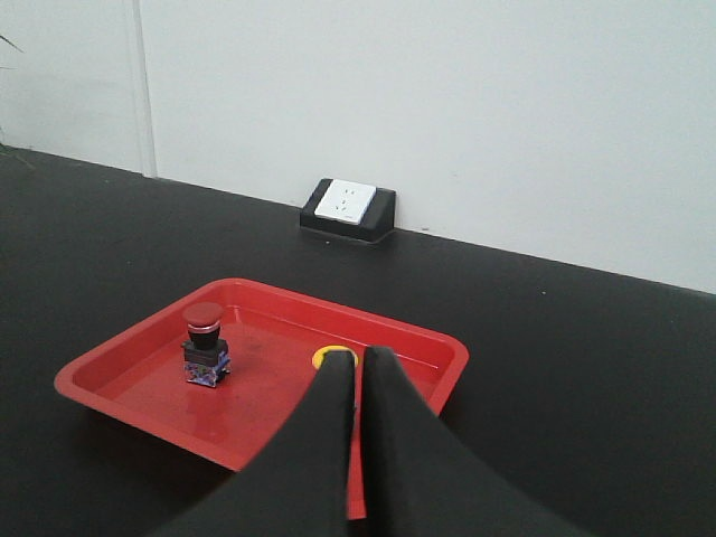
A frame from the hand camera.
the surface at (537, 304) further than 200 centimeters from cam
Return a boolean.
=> False
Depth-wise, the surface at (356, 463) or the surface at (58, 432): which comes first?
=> The surface at (356, 463).
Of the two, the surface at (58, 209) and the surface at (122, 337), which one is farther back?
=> The surface at (58, 209).
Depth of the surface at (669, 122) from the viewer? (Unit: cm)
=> Roughly 75.1 centimeters.
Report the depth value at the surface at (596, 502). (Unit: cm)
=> Roughly 44.0 centimeters.
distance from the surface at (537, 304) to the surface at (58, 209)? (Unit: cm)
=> Roughly 82.8 centimeters.
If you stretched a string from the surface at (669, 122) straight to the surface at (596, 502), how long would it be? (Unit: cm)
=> Roughly 53.7 centimeters.
